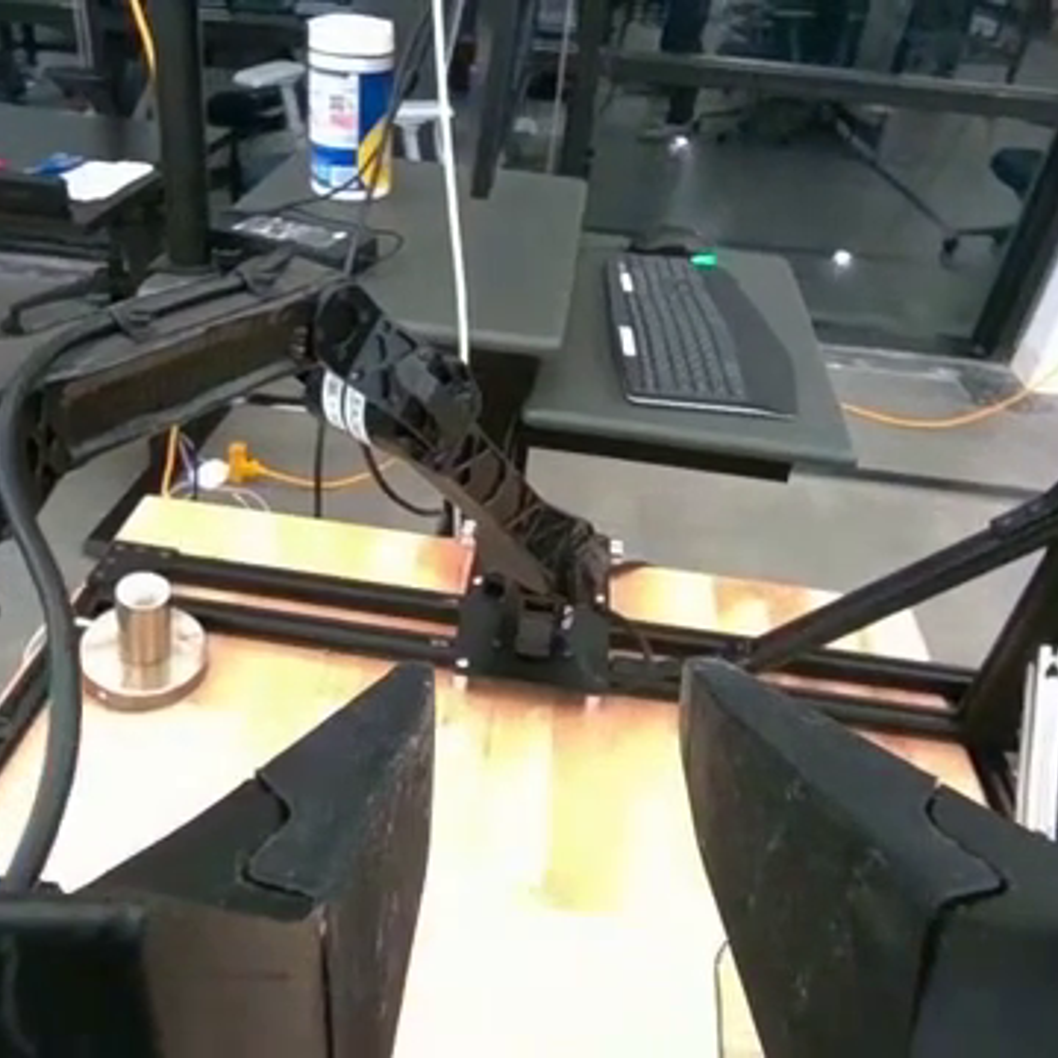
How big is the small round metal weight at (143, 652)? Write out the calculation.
Physical size ≈ 8.7 cm
Edge pixels: (108, 704), (173, 610)
Size in pixels = √((173 - 108)² + (704 - 610)²) = 114 px
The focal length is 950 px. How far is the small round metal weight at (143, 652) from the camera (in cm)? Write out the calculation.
Distance from the camera = focal length · physical size / size in pixels = 950 · 8.7 / 114 = 72.5 cm
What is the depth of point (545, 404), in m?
1.023
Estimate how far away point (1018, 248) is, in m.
3.438
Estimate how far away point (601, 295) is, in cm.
128.5
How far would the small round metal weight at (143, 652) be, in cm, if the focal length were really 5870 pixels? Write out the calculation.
Distance from the camera = focal length · physical size / size in pixels = 5870 · 8.7 / 114 = 448.0 cm
